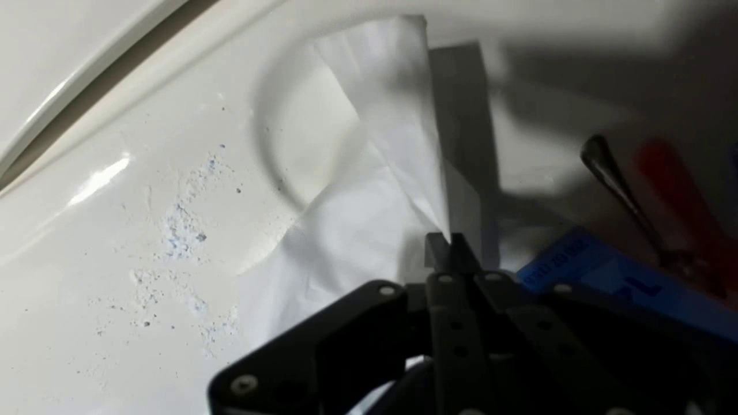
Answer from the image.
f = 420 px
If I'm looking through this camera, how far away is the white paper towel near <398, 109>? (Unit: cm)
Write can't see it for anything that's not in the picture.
~17.1 cm.
